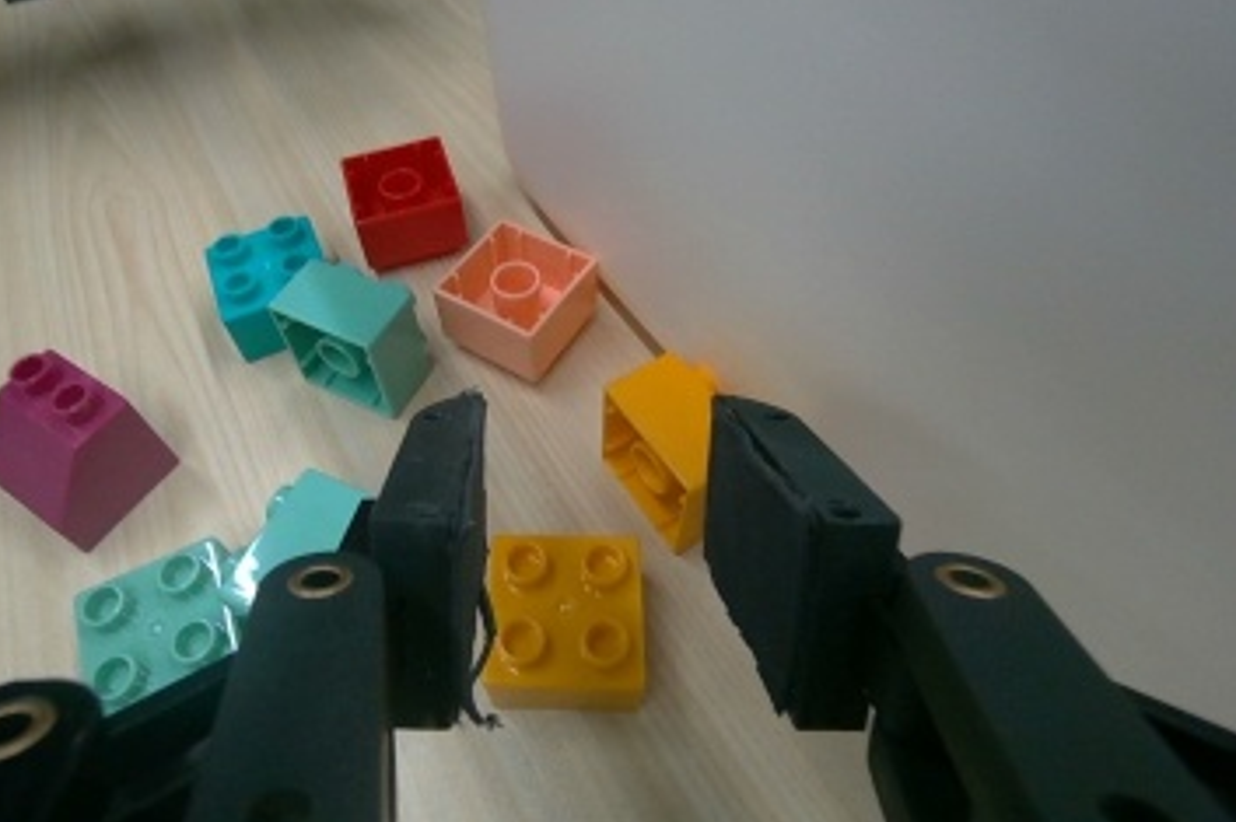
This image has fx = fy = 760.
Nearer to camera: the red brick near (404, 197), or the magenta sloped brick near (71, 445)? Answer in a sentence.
Of the red brick near (404, 197) and the magenta sloped brick near (71, 445), the lower depth value goes to the magenta sloped brick.

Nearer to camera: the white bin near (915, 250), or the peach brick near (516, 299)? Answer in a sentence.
Of the white bin near (915, 250) and the peach brick near (516, 299), the lower depth value goes to the white bin.

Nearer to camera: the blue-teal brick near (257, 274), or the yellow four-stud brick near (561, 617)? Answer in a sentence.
Of the blue-teal brick near (257, 274) and the yellow four-stud brick near (561, 617), the lower depth value goes to the yellow four-stud brick.

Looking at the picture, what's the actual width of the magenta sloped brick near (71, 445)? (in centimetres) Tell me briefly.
The magenta sloped brick near (71, 445) is approximately 4.0cm in width.

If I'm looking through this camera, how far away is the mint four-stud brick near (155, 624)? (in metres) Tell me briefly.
The depth of the mint four-stud brick near (155, 624) is 0.155m.

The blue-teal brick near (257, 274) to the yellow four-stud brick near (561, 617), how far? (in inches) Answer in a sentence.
Taking depth into account, the blue-teal brick near (257, 274) and the yellow four-stud brick near (561, 617) are 5.1in apart.

